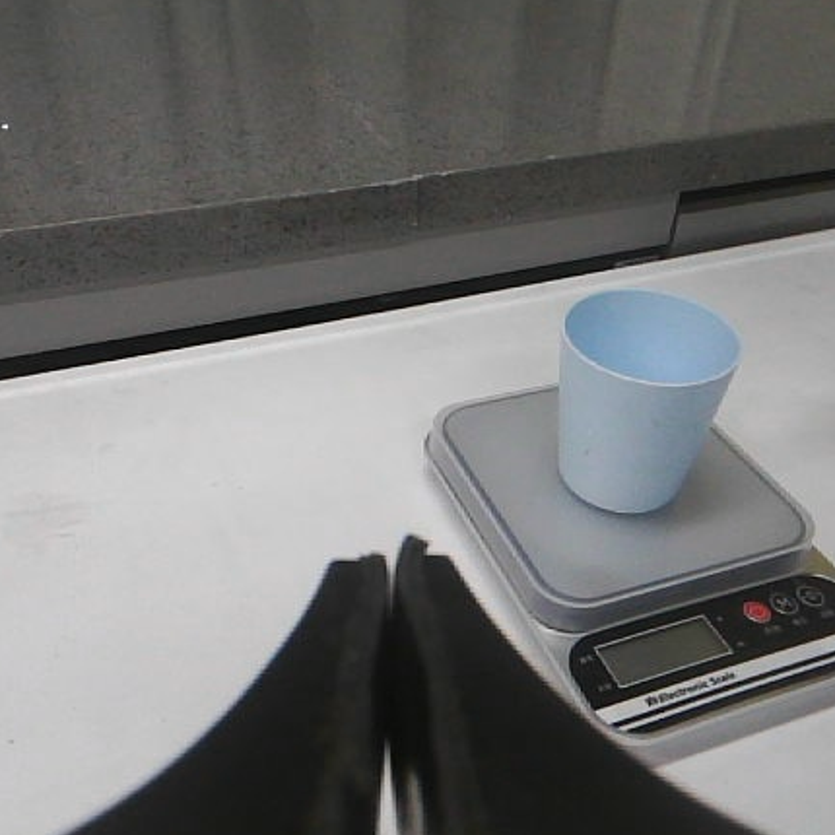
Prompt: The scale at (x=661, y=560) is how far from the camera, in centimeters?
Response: Somewhere near 41.7 cm.

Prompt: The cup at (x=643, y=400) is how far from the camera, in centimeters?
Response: Somewhere near 38.8 cm.

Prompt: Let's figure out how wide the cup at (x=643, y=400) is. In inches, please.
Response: roughly 2.5 in

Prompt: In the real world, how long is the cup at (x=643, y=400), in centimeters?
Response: I'd say 10.1 cm.

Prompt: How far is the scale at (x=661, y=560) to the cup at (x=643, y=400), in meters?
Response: They're about 0.077 m apart.

